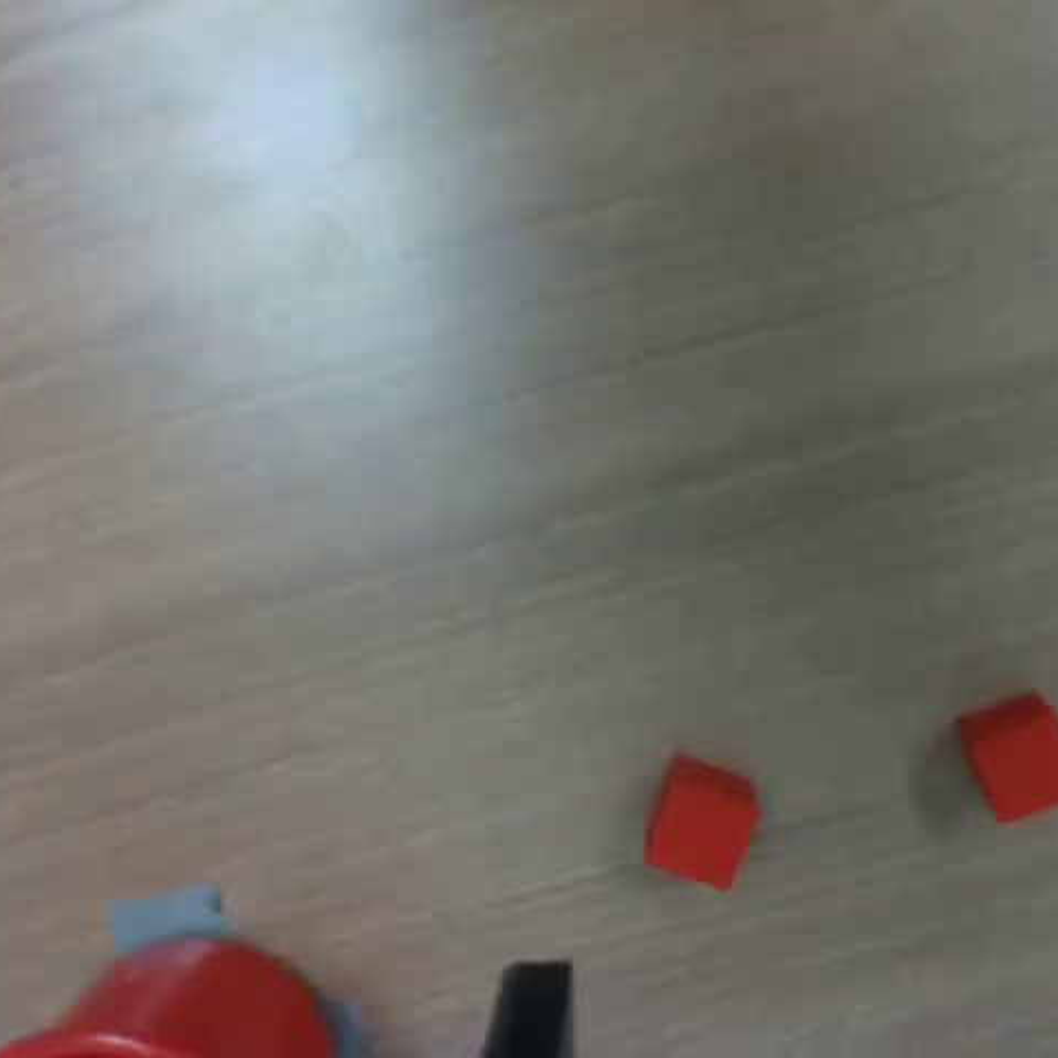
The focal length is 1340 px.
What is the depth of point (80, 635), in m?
0.388
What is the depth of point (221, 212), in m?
0.372
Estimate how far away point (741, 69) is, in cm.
36.8
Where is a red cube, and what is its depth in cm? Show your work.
Position in the image: (706, 810)
Opposite edges: (684, 875), (722, 769)
Size in pixels = sqrt((722 - 684)^2 + (875 - 769)^2) = 113 px
True size ≈ 3.1 cm
Depth = focal length * true size / size in pixels = 1340 * 3.1 / 113 = 36.8 cm
